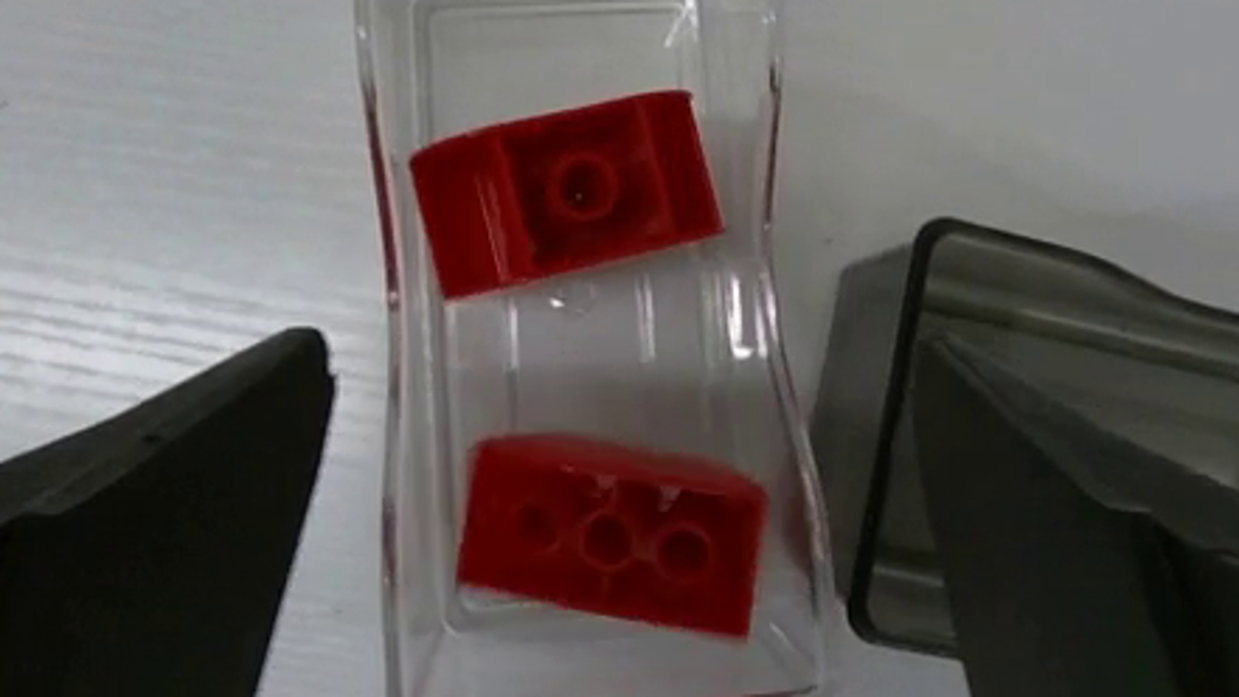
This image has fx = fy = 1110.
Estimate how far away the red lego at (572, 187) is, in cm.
22.4
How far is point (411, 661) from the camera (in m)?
0.25
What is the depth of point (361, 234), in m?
0.26
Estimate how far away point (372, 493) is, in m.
0.25
